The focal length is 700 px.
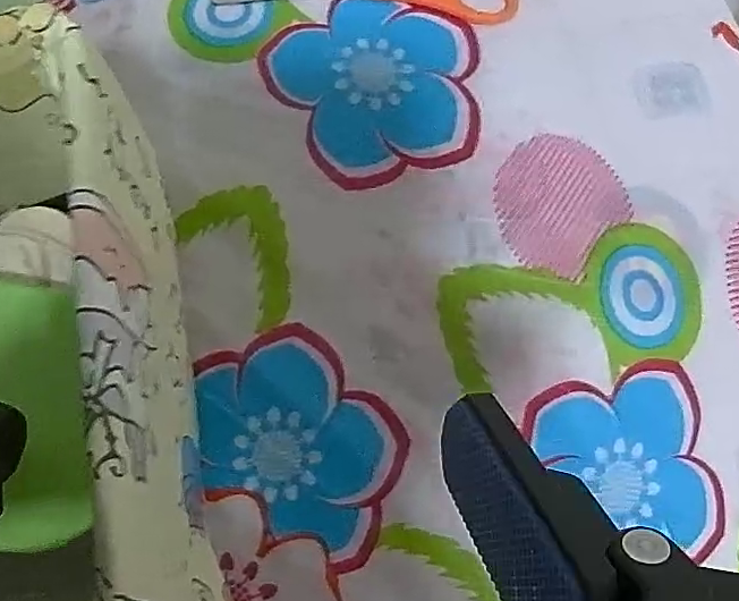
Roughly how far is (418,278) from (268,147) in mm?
71

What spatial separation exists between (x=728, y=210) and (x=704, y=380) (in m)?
0.067

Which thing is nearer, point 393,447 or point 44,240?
point 44,240

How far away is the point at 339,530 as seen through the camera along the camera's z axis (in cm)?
20.8

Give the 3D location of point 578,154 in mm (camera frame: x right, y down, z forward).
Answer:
(79, -51, 249)

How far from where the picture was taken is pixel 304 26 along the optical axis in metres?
0.260

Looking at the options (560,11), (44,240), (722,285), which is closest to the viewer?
(44,240)

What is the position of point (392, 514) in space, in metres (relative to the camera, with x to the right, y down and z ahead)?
(0.009, 0.066, 0.210)

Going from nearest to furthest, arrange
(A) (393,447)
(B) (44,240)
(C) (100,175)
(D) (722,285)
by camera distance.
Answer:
(C) (100,175)
(B) (44,240)
(A) (393,447)
(D) (722,285)

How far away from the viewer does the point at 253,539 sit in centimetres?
20.6

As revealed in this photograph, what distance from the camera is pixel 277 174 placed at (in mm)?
241

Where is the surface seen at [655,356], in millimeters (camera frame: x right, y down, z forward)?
(100, 21, 229)

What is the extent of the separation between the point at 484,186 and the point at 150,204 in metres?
0.119

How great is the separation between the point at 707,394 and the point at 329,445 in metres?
0.133

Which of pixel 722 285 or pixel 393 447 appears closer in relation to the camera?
pixel 393 447

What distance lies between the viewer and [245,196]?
237 millimetres

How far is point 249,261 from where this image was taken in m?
0.231

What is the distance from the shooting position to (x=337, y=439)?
216 millimetres

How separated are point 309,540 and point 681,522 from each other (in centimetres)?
12.5

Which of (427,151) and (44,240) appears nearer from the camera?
(44,240)

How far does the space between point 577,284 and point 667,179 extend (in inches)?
2.33

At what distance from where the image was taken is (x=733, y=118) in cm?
25.8

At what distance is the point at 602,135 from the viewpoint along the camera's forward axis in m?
0.252
